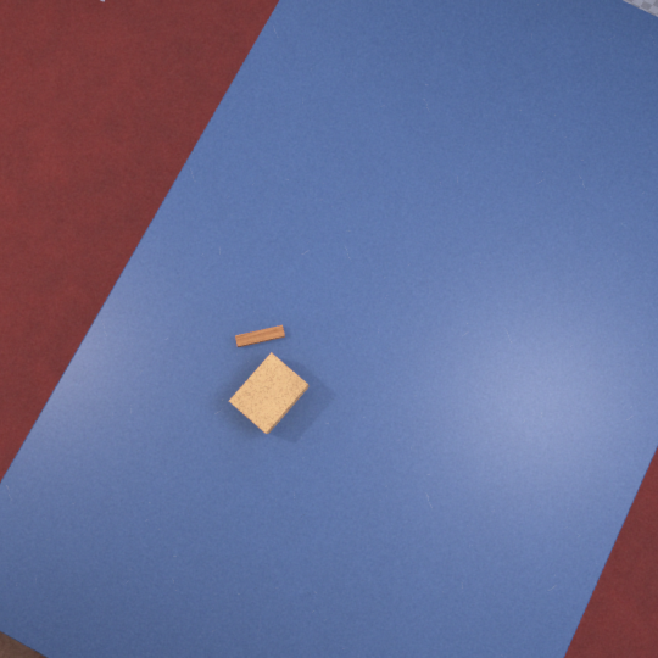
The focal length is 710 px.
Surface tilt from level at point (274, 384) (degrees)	0°
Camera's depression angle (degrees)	82°
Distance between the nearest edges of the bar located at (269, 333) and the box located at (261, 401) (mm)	21 millimeters
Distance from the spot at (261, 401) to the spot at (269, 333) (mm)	94 millimeters
